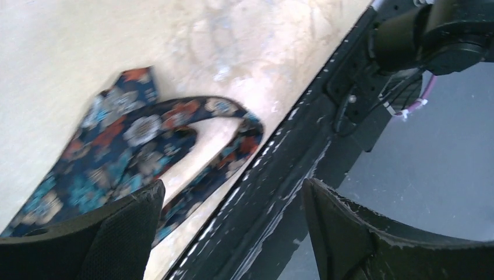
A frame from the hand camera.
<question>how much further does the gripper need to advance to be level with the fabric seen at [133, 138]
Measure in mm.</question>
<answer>roughly 42 mm</answer>
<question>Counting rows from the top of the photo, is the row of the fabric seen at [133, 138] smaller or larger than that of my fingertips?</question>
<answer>smaller</answer>
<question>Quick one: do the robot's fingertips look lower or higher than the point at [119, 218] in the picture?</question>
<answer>higher</answer>
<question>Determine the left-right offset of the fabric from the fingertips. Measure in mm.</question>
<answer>left by 77 mm</answer>
